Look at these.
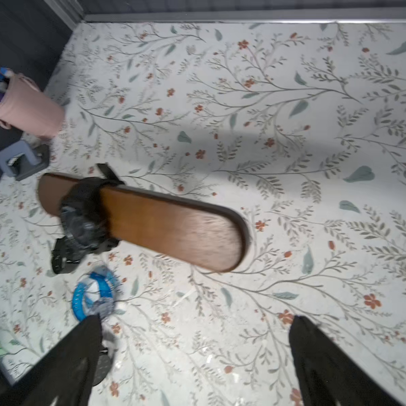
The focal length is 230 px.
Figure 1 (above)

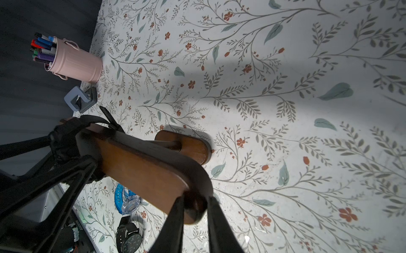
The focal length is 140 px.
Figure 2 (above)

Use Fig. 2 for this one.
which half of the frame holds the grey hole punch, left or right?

left

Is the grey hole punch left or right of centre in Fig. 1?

left

